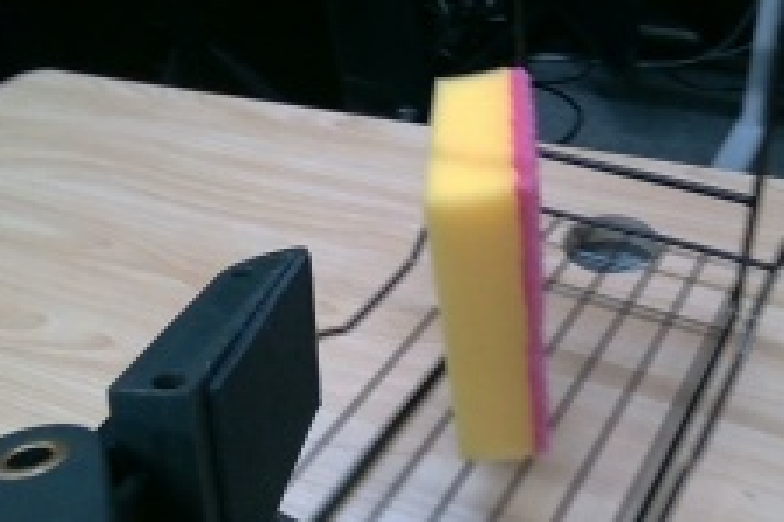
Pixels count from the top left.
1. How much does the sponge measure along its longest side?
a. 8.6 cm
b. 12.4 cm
b
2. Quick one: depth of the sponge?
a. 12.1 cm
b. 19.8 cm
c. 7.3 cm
b
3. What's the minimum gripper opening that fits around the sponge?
2.8 cm.
